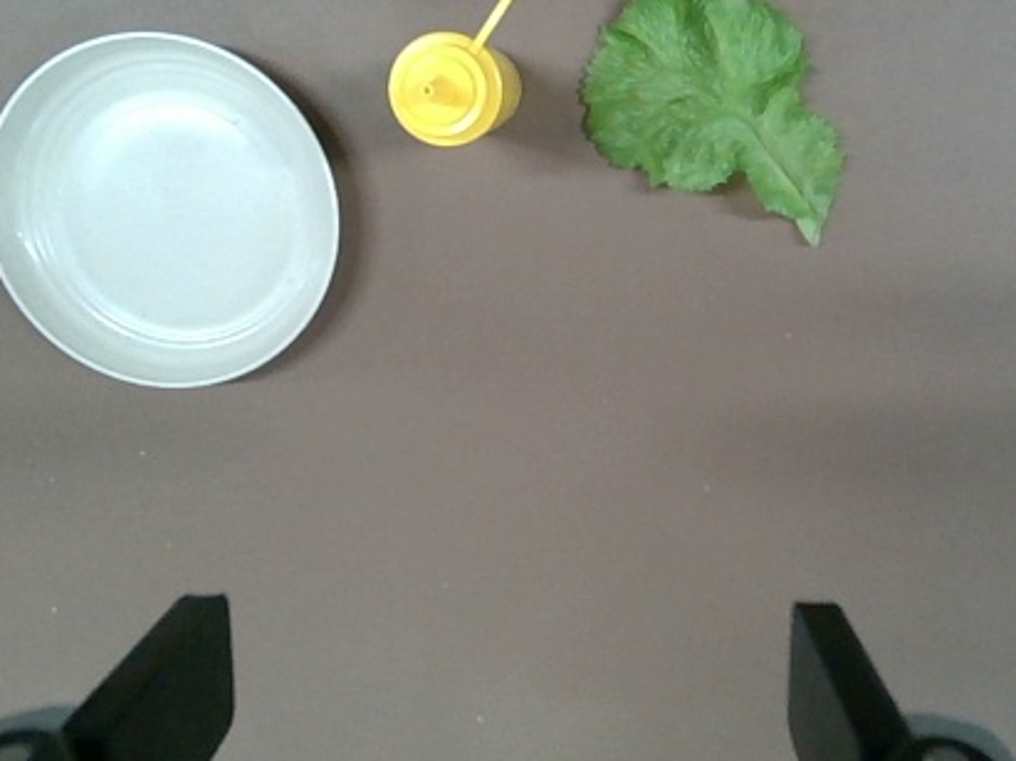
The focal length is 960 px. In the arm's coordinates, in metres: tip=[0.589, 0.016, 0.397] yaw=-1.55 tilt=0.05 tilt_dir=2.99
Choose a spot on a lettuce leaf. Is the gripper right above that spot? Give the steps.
Lettuce leaf: at (700, 67)
Going straight down, the gripper lands at: (562, 267)
Offset right in the image: about 0.077 m
Offset up in the image: about 0.111 m
Image right, in the arm's axes = (cos(yaw), sin(yaw)) = (cos(-1.55), sin(-1.55)) = (0.021, -1.000)
Image up, in the arm's axes = (-sin(yaw), cos(yaw)) = (1.000, 0.021)
Move = offset right * image right + offset up * image up = 0.077 * (0.021, -1.000) + 0.111 * (1.000, 0.021) = (0.113, -0.075) m
Goal = tip + move = (0.589, 0.016) + (0.113, -0.075) = (0.702, -0.059) m
Length of the move = sqrt(0.113^2 + (-0.075)^2) = 0.136 m
Lined up (within 0.02 m)? 0.136 >= 0.02, so no
